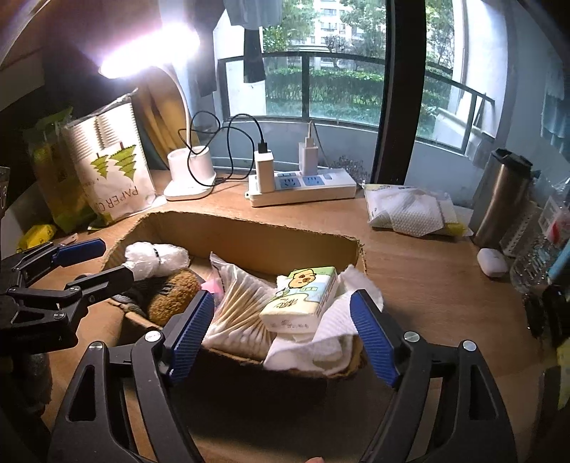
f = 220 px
Along the viewing direction, how far away is the tabletop seen at column 427, row 285? In meters, please. Answer: 0.230
Along the viewing direction, how far away is the spot at column 181, row 258? In meters, please. Answer: 0.214
Along the viewing direction, how far away is the spot at column 384, row 238? In meters, please. Answer: 0.298
Along the viewing direction, how far away is the spot at column 97, row 254? In meters, please. Answer: 0.158
Along the viewing direction, how far away is the spot at column 160, row 246? In meters, please. Answer: 0.207
Along the viewing direction, how far away is the spot at column 146, row 345? In meters, please. Answer: 0.063
